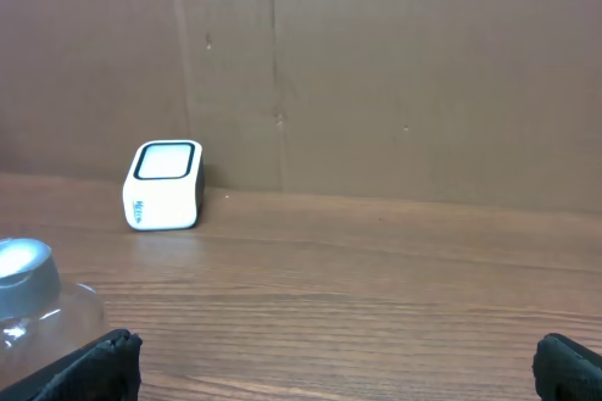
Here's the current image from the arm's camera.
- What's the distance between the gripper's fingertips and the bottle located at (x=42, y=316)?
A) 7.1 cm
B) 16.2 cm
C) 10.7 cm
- B
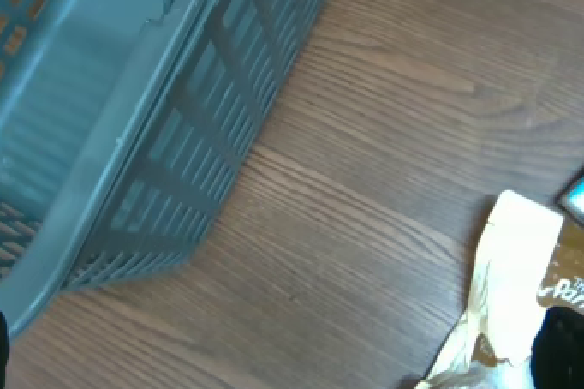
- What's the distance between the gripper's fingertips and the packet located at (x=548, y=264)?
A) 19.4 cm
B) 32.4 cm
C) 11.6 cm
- B
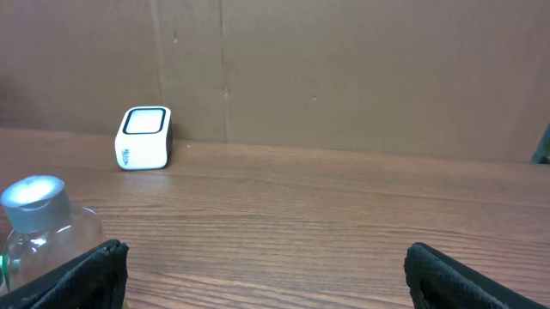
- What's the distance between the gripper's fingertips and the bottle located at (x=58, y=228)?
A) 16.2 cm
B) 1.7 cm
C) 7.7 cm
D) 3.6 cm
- A
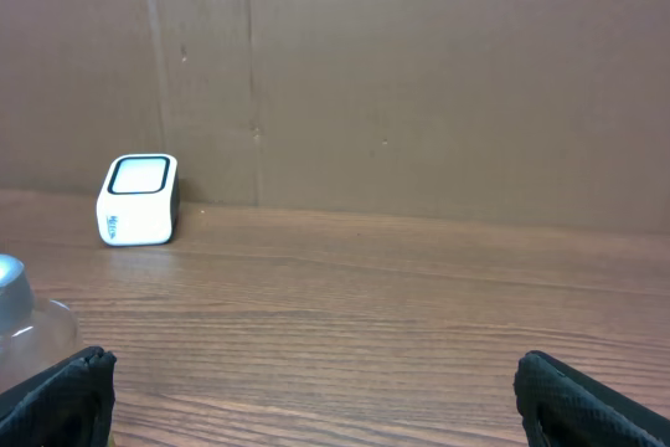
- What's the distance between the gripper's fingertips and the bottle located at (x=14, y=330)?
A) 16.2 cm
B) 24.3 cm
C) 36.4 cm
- A
